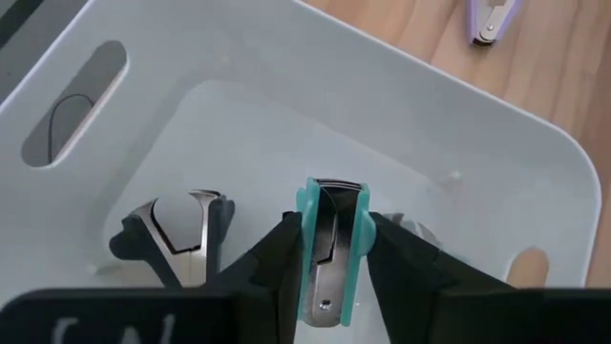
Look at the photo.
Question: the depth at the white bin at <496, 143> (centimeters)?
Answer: 13.0 cm

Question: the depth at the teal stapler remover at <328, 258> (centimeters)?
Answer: 10.6 cm

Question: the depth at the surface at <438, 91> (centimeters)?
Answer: 12.2 cm

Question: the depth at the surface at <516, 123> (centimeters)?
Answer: 11.9 cm

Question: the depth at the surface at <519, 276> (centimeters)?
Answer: 18.6 cm

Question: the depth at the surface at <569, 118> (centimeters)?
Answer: 21.5 cm

